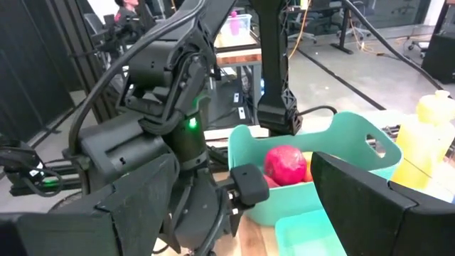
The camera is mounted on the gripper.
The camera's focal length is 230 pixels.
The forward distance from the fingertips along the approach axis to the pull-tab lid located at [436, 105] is 251 millimetres.
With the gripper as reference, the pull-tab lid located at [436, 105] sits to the right.
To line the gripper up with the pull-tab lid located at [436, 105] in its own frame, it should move 319 millimetres right and 39 millimetres down.
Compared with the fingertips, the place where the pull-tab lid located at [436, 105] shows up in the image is higher.
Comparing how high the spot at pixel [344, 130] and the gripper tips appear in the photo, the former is higher.
